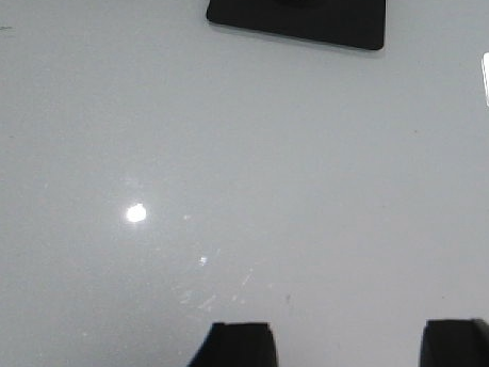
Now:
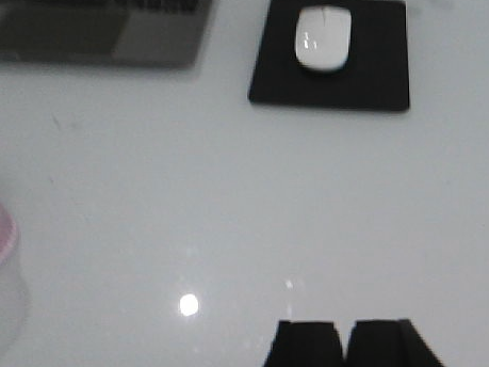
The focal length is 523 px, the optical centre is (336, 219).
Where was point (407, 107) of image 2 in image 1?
[381, 43]
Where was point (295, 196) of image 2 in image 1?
[254, 131]
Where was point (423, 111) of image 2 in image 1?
[396, 48]
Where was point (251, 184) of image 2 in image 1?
[207, 114]
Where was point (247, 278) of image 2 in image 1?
[199, 217]
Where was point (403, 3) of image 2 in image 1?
out of view
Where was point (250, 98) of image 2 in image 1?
[208, 16]
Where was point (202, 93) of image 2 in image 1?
[154, 5]
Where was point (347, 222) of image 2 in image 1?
[308, 163]
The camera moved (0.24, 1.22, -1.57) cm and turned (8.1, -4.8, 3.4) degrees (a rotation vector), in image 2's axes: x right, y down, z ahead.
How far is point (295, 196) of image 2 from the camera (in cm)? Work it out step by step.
In image 1: (254, 131)
Lens distortion: small
Corrected for the turn = (254, 131) rotated by (-8.1, 4.8, -3.4) degrees = (296, 210)
Shift in y = 210 - 196 = 14 px
Pixels from centre = 210 - 219 = -9 px
Depth = (focal length * move down - pixels from centre * move ahead) / shift = (523 * 1.22 - (-9) * (-1.57)) / 14 = (638.06 - 14.13) / 14 = 623.93 / 14 = 44.6 cm
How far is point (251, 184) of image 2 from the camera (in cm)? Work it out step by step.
In image 1: (207, 114)
Lens distortion: small
Corrected for the turn = (207, 114) rotated by (-8.1, 4.8, -3.4) degrees = (251, 197)
Shift in y = 197 - 184 = 13 px
Pixels from centre = 197 - 219 = -22 px
Depth = (focal length * move down - pixels from centre * move ahead) / shift = (523 * 1.22 - (-22) * (-1.57)) / 13 = (638.06 - 34.54) / 13 = 603.52 / 13 = 46.4 cm
